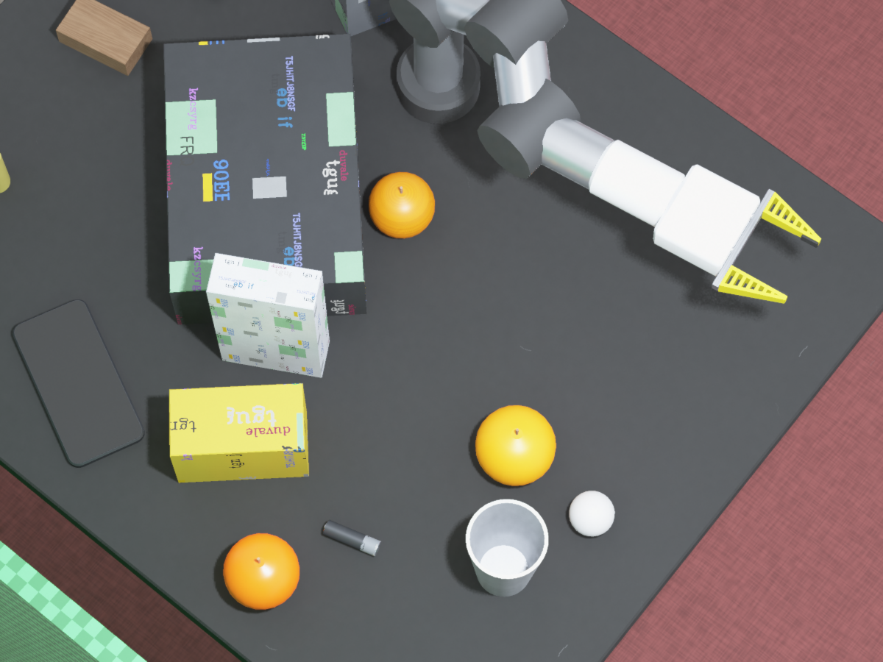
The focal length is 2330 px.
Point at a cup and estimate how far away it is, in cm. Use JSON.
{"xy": [506, 546], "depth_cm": 204.2}
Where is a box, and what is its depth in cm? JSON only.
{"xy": [238, 432], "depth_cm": 200.1}
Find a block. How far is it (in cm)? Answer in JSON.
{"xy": [104, 34], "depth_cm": 220.0}
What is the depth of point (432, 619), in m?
2.022
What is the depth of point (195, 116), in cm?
210.8
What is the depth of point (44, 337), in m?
2.106
